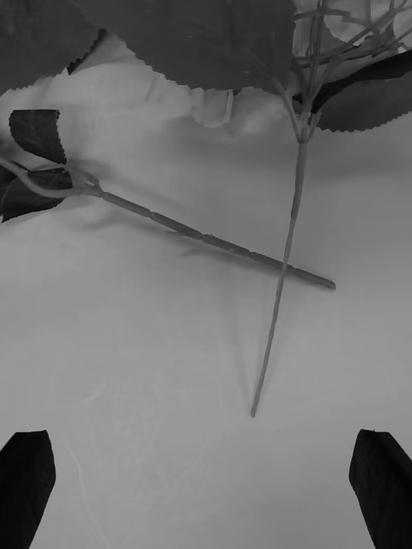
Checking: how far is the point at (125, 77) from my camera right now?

221 mm.

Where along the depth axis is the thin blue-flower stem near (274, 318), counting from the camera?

229 mm.

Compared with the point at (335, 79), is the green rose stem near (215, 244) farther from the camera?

Yes.

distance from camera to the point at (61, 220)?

224 mm.

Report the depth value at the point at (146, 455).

232 mm.

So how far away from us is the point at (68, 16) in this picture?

195 mm.

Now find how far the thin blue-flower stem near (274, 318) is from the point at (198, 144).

127 mm.

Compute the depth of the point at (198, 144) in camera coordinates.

224 mm.

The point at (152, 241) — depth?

226 mm.

